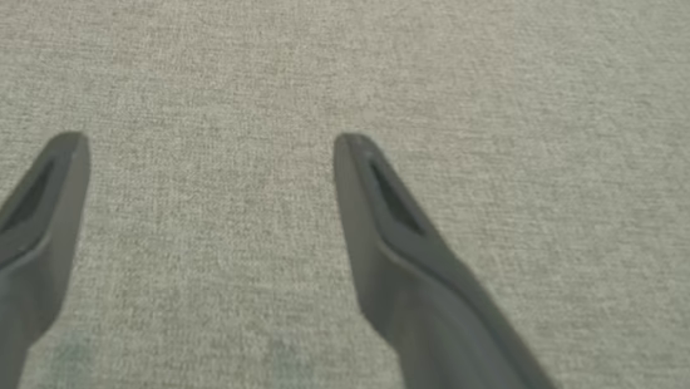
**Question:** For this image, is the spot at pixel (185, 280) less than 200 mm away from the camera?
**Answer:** yes

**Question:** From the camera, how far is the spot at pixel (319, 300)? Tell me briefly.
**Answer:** The distance from the camera to the spot at pixel (319, 300) is 158 mm.

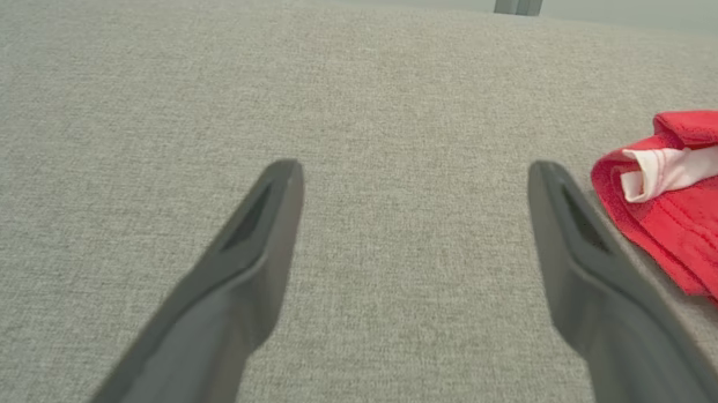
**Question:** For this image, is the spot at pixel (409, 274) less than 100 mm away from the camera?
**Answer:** no

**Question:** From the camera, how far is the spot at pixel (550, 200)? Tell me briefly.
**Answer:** The distance from the camera to the spot at pixel (550, 200) is 93 mm.

